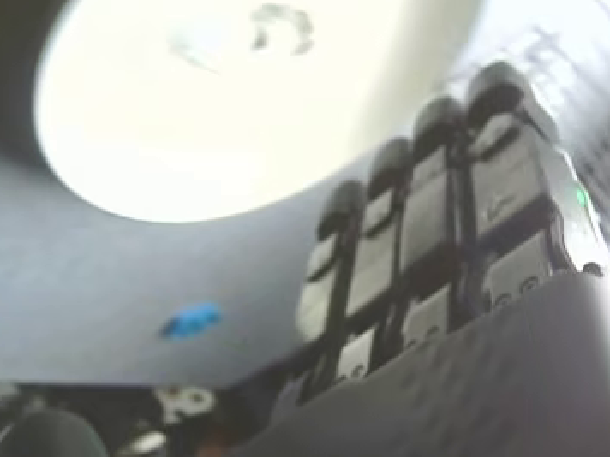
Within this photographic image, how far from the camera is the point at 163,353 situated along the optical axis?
0.561 meters

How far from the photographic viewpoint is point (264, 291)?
0.540 meters

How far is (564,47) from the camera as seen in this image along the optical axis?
376 millimetres

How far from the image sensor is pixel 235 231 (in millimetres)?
395

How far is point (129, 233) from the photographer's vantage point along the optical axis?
1.092 feet
